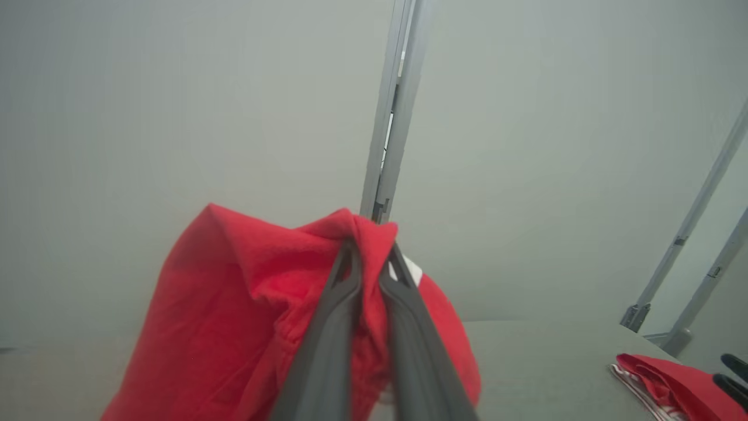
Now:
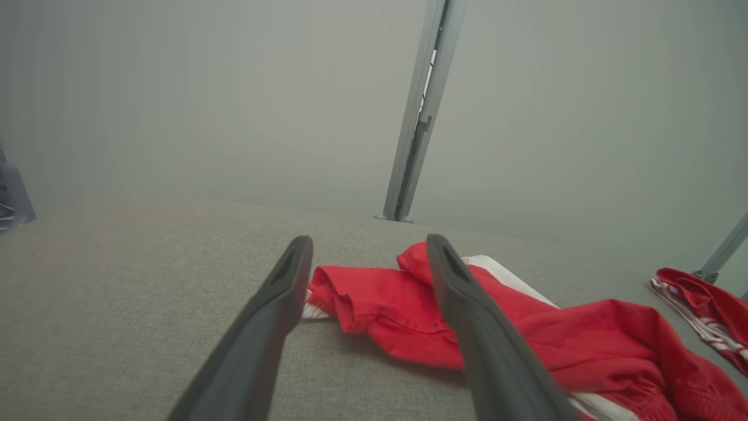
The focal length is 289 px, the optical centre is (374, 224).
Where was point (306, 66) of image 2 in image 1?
[255, 154]
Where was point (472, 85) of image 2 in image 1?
[426, 164]
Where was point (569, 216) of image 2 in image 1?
[522, 272]
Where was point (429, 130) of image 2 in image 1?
[387, 212]
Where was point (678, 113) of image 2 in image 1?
[605, 176]
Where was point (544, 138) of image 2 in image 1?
[495, 206]
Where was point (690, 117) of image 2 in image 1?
[615, 178]
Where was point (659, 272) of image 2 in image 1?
[619, 357]
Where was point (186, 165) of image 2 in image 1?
[115, 262]
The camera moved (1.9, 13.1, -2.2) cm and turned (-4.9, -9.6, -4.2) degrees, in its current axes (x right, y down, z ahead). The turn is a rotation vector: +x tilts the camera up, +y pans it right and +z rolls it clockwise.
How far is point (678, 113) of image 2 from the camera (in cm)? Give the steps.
Same point in image 1: (605, 176)
Lens distortion: too large to triangulate
Estimated depth ≈ 66.6 cm
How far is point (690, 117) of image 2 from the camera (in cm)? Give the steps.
Same point in image 1: (615, 178)
Lens distortion: too large to triangulate
Estimated depth ≈ 67.1 cm
